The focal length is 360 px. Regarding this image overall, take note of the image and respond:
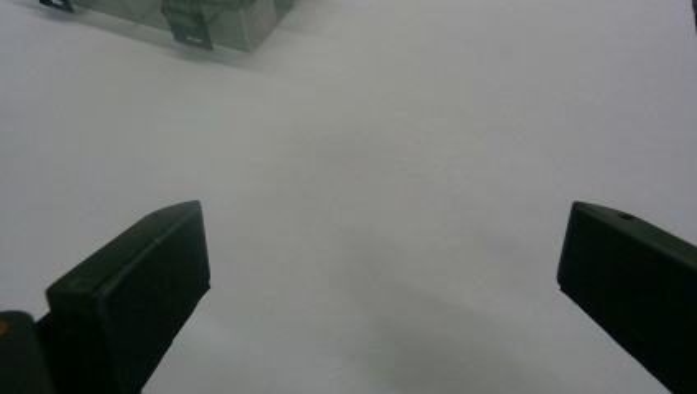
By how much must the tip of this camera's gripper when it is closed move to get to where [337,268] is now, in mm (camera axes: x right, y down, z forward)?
(-13, 23, 45)

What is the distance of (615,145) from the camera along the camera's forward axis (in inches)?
7.51

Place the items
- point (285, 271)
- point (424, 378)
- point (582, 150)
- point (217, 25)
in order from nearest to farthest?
point (424, 378) < point (285, 271) < point (582, 150) < point (217, 25)

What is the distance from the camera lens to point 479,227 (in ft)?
0.548

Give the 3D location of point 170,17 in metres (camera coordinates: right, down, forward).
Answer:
(-0.107, -0.109, 0.214)

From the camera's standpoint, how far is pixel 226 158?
0.189m

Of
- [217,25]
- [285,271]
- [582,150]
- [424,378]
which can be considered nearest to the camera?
[424,378]

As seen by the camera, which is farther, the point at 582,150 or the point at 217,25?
the point at 217,25

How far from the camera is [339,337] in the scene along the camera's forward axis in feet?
0.468

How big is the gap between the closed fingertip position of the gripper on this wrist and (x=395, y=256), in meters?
0.052

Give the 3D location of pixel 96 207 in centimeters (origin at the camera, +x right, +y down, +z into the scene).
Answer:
(-12.4, 0.5, 17.6)

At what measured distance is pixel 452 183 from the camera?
180mm

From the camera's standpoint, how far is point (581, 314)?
0.479 ft

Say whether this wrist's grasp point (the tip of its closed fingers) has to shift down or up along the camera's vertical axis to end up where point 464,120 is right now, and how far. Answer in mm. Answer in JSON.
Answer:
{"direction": "up", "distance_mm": 52}

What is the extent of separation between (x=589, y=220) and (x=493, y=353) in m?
0.080

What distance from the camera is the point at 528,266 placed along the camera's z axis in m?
0.157

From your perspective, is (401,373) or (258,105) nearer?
(401,373)

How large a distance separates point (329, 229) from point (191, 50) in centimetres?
16.2

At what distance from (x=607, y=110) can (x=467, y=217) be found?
115 mm

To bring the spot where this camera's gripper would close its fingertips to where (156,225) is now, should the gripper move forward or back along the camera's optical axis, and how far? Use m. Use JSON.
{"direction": "back", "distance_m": 0.037}

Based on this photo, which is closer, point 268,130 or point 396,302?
point 396,302

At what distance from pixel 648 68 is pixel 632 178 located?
0.093 meters

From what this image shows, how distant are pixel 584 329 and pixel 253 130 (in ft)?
0.599

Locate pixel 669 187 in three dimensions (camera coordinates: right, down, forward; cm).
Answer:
(16.1, -0.5, 17.7)

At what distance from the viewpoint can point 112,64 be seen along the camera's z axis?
230 millimetres

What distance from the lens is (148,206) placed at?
175 millimetres

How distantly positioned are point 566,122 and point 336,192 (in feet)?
0.449
